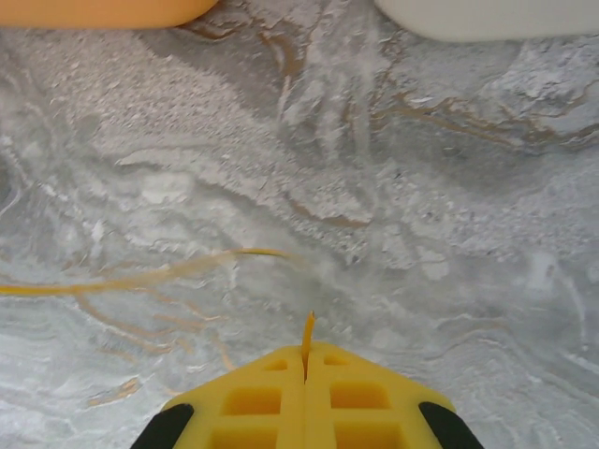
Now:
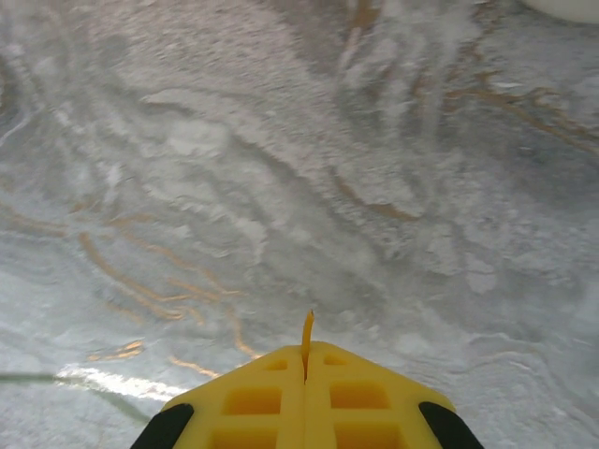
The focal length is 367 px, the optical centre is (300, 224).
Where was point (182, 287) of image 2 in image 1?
[168, 321]
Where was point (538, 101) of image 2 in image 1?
[450, 108]
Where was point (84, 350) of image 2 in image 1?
[85, 396]
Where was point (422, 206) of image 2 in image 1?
[370, 212]
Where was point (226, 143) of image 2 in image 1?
[191, 187]
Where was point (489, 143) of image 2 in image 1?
[417, 149]
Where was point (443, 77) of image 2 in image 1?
[366, 102]
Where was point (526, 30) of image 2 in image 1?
[427, 55]
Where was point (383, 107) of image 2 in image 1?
[321, 135]
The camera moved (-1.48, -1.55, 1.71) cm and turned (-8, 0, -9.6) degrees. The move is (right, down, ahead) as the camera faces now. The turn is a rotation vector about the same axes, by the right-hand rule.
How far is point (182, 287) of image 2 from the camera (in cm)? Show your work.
Match in image 1: (168, 321)
Lens distortion: small
Corrected for the turn = (168, 321) rotated by (8, 0, 9.6) degrees = (161, 245)
Parallax in y = 245 - 287 = -42 px
Pixels from centre = 245 - 224 = 21 px
Depth = (focal length * move down - pixels from centre * move ahead) / parallax = (367 * (-1.55) - 21 * 1.71) / (-42) = (-568.85 - 35.91) / (-42) = -604.76 / (-42) = 14.4 cm
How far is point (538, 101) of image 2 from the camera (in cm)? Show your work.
Match in image 1: (450, 108)
Lens distortion: small
Corrected for the turn = (450, 108) rotated by (8, 0, 9.6) degrees = (480, 78)
Parallax in x = 480 - 538 = -58 px
Pixels from centre = 480 - 300 = 180 px
Depth = (focal length * move right - pixels from centre * move ahead) / parallax = (367 * (-1.48) - 180 * 1.71) / (-58) = (-543.16 - 307.8) / (-58) = -850.96 / (-58) = 14.7 cm
